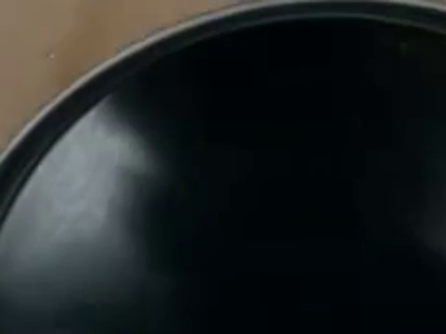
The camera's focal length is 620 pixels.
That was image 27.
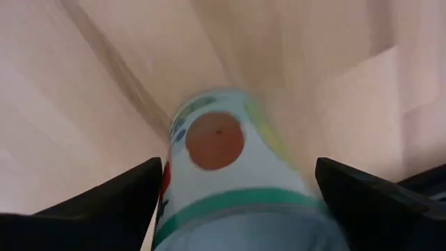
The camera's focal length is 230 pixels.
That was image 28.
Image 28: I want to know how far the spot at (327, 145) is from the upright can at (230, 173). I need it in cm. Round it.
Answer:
approx. 11 cm
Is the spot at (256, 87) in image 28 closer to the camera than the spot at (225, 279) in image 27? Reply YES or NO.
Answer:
NO
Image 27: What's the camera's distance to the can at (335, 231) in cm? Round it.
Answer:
approx. 8 cm
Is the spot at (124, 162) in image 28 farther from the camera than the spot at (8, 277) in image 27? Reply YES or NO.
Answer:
YES
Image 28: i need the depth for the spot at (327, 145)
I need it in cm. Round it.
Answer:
approx. 16 cm
